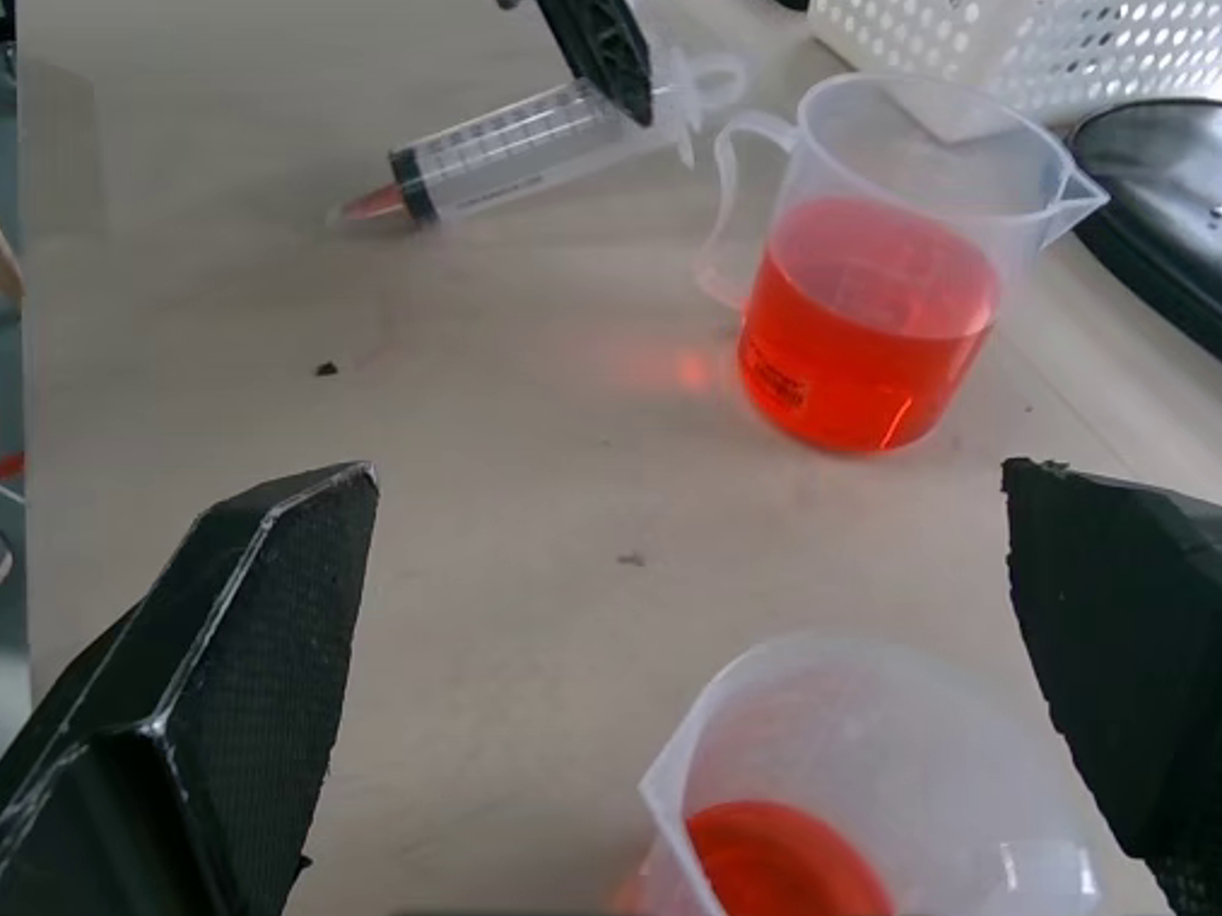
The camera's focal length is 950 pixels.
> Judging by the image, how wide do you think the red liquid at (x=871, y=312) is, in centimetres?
It measures about 8 centimetres.
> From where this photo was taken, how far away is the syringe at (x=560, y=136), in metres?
Roughly 0.38 metres.
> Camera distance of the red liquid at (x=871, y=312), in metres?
Estimated at 0.30 metres.
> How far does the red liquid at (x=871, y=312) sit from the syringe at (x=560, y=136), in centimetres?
It's about 16 centimetres.
